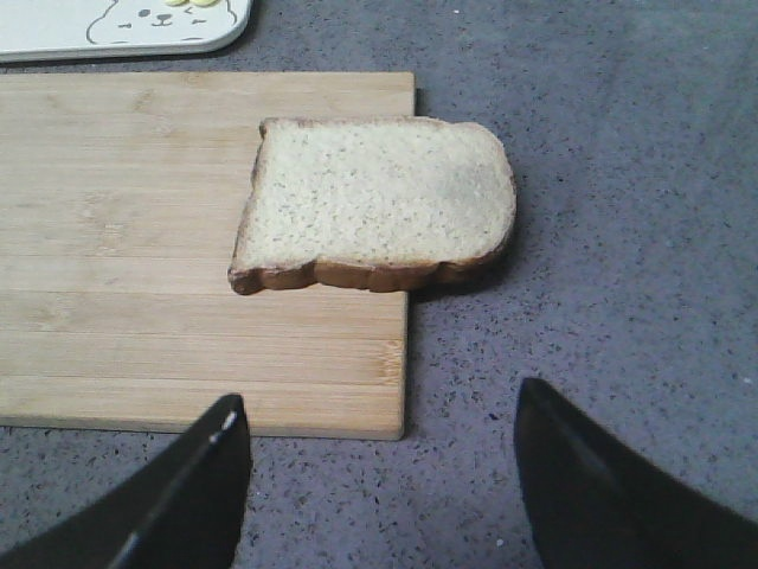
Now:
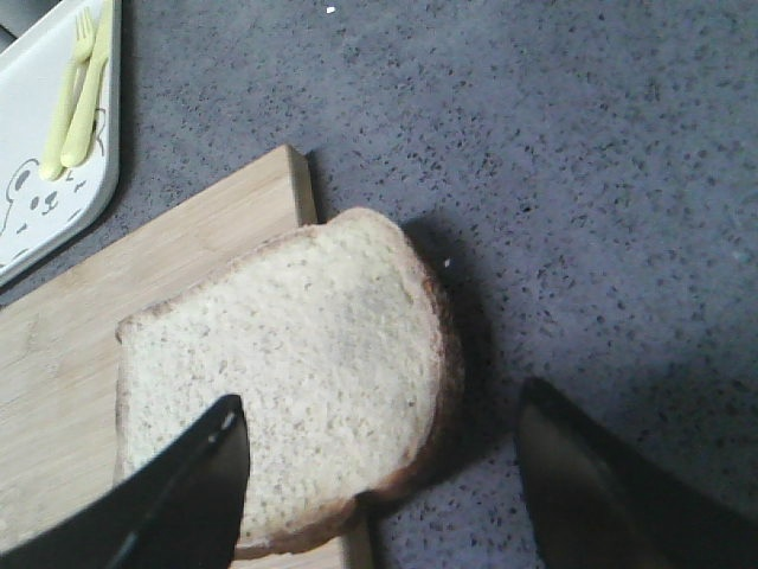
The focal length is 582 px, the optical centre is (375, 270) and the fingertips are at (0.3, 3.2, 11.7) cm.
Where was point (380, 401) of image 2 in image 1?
[467, 224]
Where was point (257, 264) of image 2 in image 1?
[393, 127]
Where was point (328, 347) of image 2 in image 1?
[437, 188]
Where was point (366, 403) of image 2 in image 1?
[457, 223]
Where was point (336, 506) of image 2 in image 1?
[426, 264]
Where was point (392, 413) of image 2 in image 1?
[474, 232]
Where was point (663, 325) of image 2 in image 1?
[620, 261]
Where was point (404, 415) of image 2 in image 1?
[481, 235]
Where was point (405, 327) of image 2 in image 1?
[492, 195]
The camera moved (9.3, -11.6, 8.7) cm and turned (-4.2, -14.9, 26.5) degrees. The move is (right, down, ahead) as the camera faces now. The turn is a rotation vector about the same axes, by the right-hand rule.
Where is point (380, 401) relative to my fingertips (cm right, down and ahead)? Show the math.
In image 1: (467, 224)
Lens distortion: small
With the camera's turn undone = (467, 224) rotated by (4.2, 14.9, -26.5) degrees = (585, 101)
Parallax in y = 101 - 401 = -300 px
Pixels from centre = 101 - 270 = -169 px
Depth = (focal length × move down - pixels from centre × move ahead) / parallax = (582 × (-11.6) - (-169) × 8.7) / (-300) = (-6751.2 - (-1470.3)) / (-300) = -5280.9 / (-300) = 17.6 cm
Right of the camera = (x - centre x) × depth / focal length = (380 - 375) × 17.6 / 582 = 0.2 cm
Down from the camera = (y - centre y) × depth / focal length = (401 - 270) × 17.6 / 582 = 4.0 cm
Offset = (right, down, depth) - fingertips = (0.2, 4.0, 17.6) - (0.3, 3.2, 11.7) = (-0.1, 0.8, 5.9) cm
Between the fingers? no
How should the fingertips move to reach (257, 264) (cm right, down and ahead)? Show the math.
In image 1: (393, 127)
Lens distortion: small
With the camera's turn undone = (393, 127) rotated by (4.2, 14.9, -26.5) degrees = (465, 49)
Parallax in y = 49 - 264 = -215 px
Pixels from centre = 49 - 270 = -221 px
Depth = (focal length × move down - pixels from centre × move ahead) / parallax = (582 × (-11.6) - (-221) × 8.7) / (-215) = (-6751.2 - (-1922.7)) / (-215) = -4828.5 / (-215) = 22.5 cm
Right of the camera = (x - centre x) × depth / focal length = (257 - 375) × 22.5 / 582 = -4.6 cm
Down from the camera = (y - centre y) × depth / focal length = (264 - 270) × 22.5 / 582 = -0.2 cm
Offset = (right, down, depth) - fingertips = (-4.6, -0.2, 22.5) - (0.3, 3.2, 11.7) = (-4.9, -3.4, 10.8) cm
Between the fingers? no
